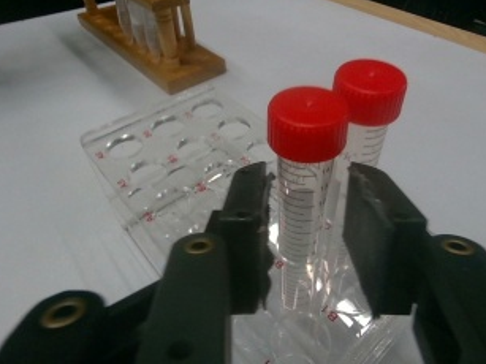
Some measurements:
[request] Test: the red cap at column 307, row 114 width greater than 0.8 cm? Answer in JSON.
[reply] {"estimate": true}
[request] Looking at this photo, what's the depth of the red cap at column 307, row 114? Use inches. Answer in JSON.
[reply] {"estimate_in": 3.3}
